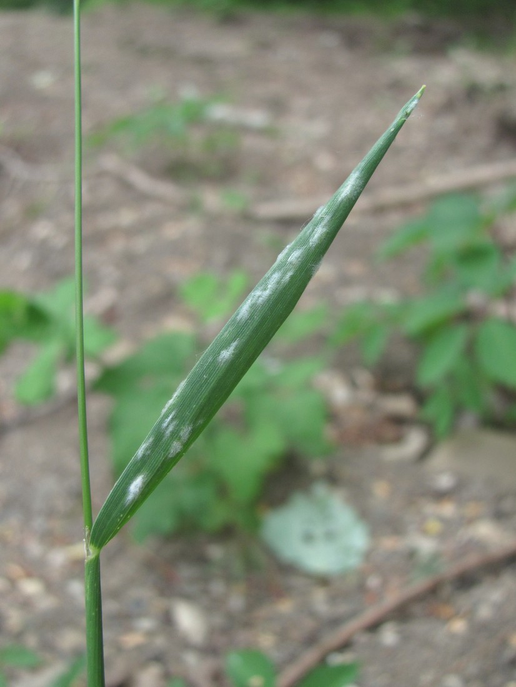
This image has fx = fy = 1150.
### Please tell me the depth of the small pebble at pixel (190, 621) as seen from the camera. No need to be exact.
45 cm

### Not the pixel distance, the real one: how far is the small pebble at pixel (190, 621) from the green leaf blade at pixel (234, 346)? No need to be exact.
22 cm

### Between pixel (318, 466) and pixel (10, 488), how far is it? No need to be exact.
14 cm

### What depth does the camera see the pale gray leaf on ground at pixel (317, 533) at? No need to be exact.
50 cm

